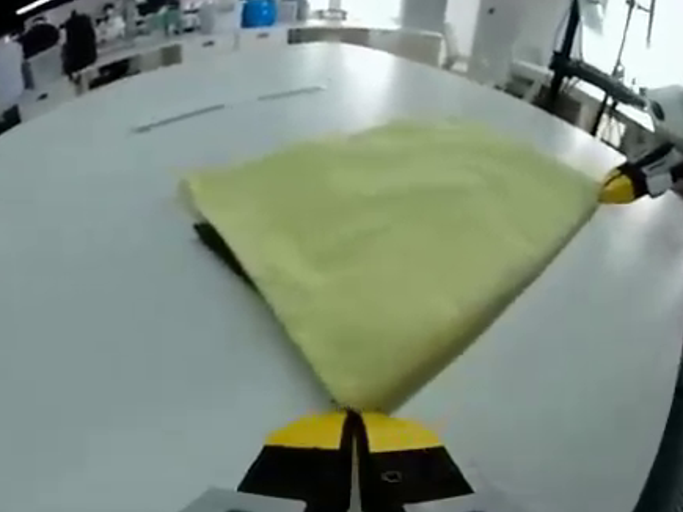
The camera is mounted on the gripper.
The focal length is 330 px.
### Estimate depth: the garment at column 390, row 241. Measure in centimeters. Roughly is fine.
about 21 cm

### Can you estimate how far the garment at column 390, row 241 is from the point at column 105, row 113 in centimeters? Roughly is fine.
about 58 cm

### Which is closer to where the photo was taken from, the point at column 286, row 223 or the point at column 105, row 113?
the point at column 286, row 223

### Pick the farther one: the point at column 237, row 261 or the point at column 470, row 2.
the point at column 470, row 2

